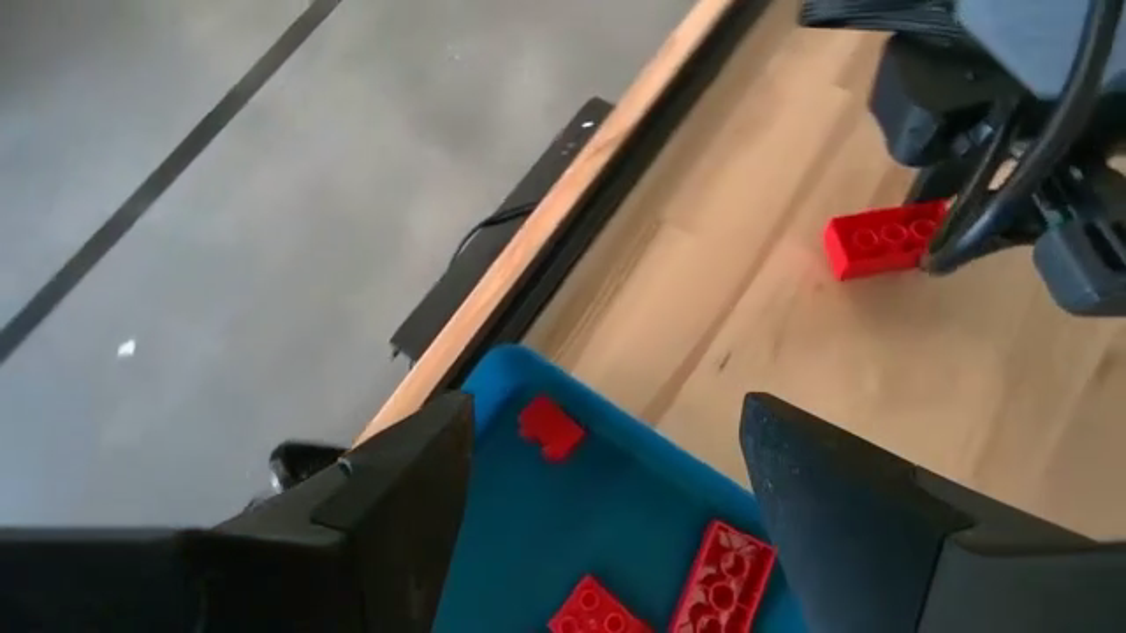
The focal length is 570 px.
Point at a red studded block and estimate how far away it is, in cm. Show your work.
Pixel: (549, 428)
Endpoints: (525, 408), (572, 450)
Span in the image = √((572 - 525)² + (450 - 408)²) = 63 px
Actual span ≈ 3.3 cm
Distance = focal length · actual span / span in the image = 570 · 3.3 / 63 = 29.9 cm
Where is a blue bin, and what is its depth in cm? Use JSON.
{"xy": [604, 516], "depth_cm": 31.5}
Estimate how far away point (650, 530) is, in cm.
31.0
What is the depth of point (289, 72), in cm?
157.7
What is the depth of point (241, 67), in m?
1.60
